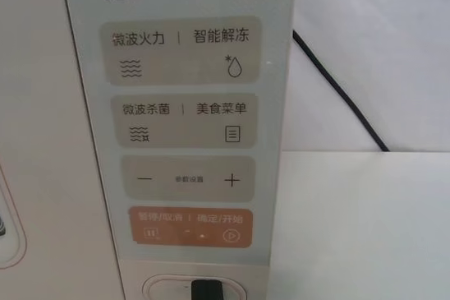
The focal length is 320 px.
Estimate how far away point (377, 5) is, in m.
0.334
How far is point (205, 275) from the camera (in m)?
0.166
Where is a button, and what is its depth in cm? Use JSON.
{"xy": [156, 178], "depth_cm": 14.1}
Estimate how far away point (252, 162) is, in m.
0.133
